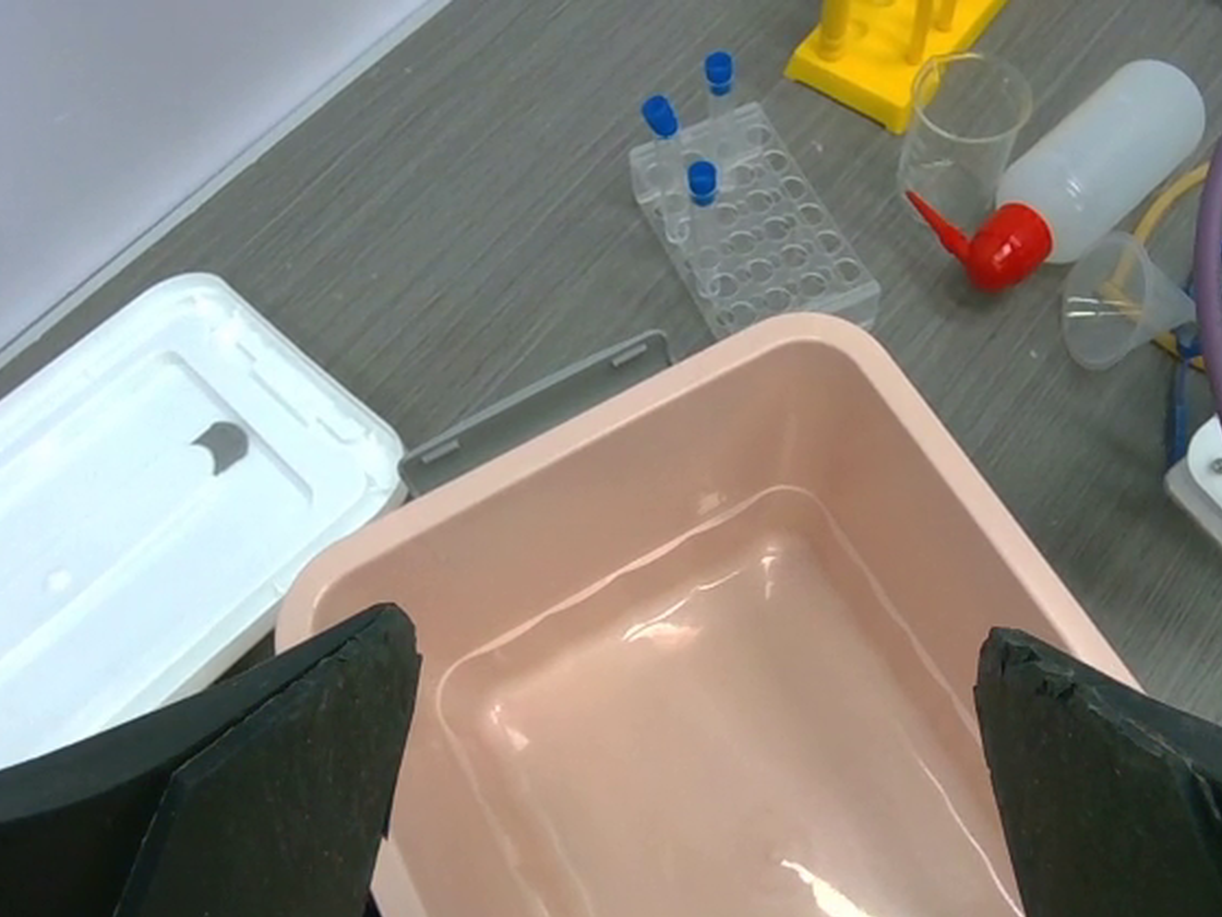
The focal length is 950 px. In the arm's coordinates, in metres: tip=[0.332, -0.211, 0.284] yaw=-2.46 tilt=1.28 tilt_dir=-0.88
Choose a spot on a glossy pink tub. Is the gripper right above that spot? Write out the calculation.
Glossy pink tub: at (697, 861)
Going straight down, the gripper lands at: (730, 823)
Error right in the image ~ -0.013 m
Error up in the image ~ -0.015 m
Image right, in the arm's axes = (cos(yaw), sin(yaw)) = (cos(-2.46), sin(-2.46)) = (-0.777, -0.630)
Image up, in the arm's axes = (-sin(yaw), cos(yaw)) = (0.630, -0.777)
Move = error right * image right + error up * image up = -0.013 * (-0.777, -0.630) + (-0.015) * (0.630, -0.777) = (0.001, 0.020) m
Target = tip + move = (0.332, -0.211) + (0.001, 0.020) = (0.333, -0.191) m
Length of the move = sqrt(0.001**2 + 0.020**2) = 0.02002 m
Lined up (within 0.02 m)? 0.02002 >= 0.02, so no
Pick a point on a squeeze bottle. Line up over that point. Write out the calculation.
Squeeze bottle: at (1109, 153)
Going straight down, the gripper lands at: (730, 823)
Error right in the image ~ 0.191 m
Error up in the image ~ 0.306 m
Image right, in the arm's axes = (cos(yaw), sin(yaw)) = (cos(-2.46), sin(-2.46)) = (-0.777, -0.630)
Image up, in the arm's axes = (-sin(yaw), cos(yaw)) = (0.630, -0.777)
Move = error right * image right + error up * image up = 0.191 * (-0.777, -0.630) + 0.306 * (0.630, -0.777) = (0.044, -0.358) m
Target = tip + move = (0.332, -0.211) + (0.044, -0.358) = (0.376, -0.569) m
Length of the move = sqrt(0.044**2 + (-0.358)**2) = 0.361 m
Lined up to begin with (within 0.02 m)? 0.361 >= 0.02, so no
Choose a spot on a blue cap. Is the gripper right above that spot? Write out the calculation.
Blue cap: at (657, 114)
Going straight down, the gripper lands at: (730, 823)
Error right in the image ~ -0.027 m
Error up in the image ~ 0.295 m
Image right, in the arm's axes = (cos(yaw), sin(yaw)) = (cos(-2.46), sin(-2.46)) = (-0.777, -0.630)
Image up, in the arm's axes = (-sin(yaw), cos(yaw)) = (0.630, -0.777)
Move = error right * image right + error up * image up = -0.027 * (-0.777, -0.630) + 0.295 * (0.630, -0.777) = (0.207, -0.212) m
Target = tip + move = (0.332, -0.211) + (0.207, -0.212) = (0.539, -0.423) m
Length of the move = sqrt(0.207**2 + (-0.212)**2) = 0.296 m
Lined up (within 0.02 m)? 0.296 >= 0.02, so no
